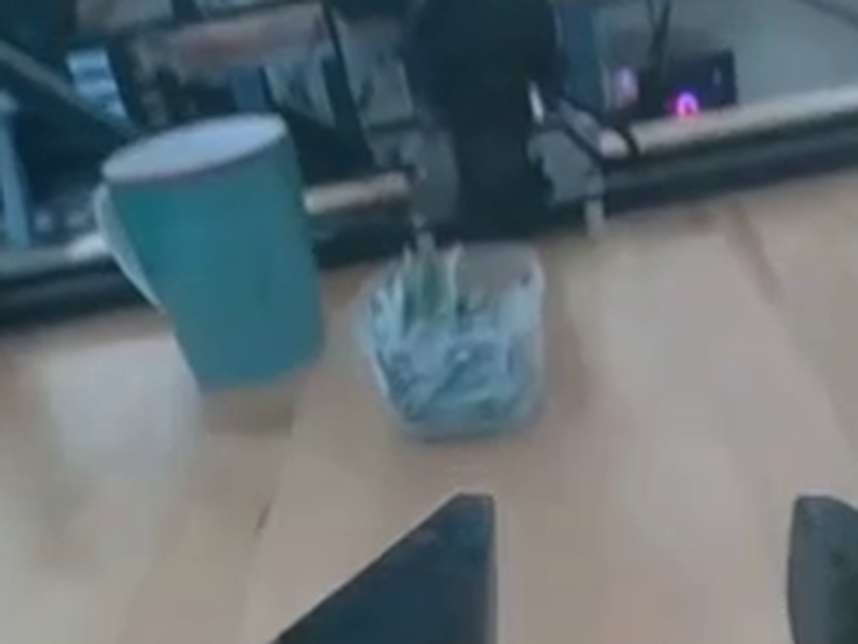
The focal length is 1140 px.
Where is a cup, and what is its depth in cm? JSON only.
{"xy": [204, 211], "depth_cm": 55.5}
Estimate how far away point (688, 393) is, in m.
0.51
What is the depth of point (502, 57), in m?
0.69
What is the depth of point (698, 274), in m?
0.63
